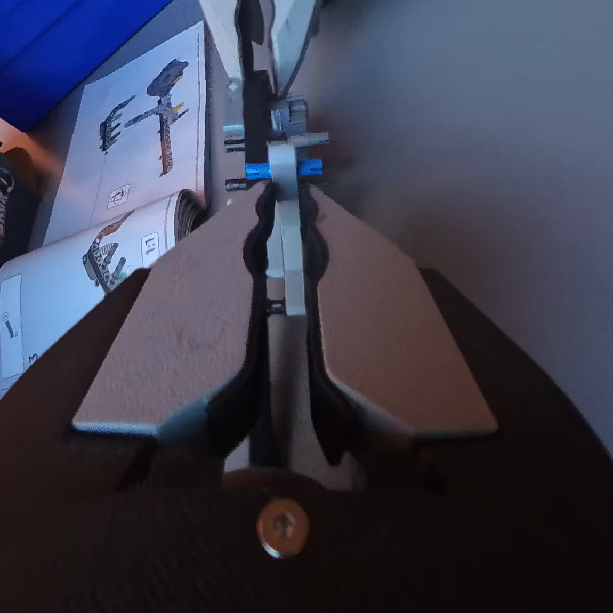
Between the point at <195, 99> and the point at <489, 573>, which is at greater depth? point at <195, 99>
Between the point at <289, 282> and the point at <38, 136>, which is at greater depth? point at <38, 136>
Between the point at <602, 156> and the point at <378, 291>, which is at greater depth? point at <602, 156>
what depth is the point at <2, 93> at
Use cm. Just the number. 32.4
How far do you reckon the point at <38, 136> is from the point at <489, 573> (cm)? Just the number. 43.2
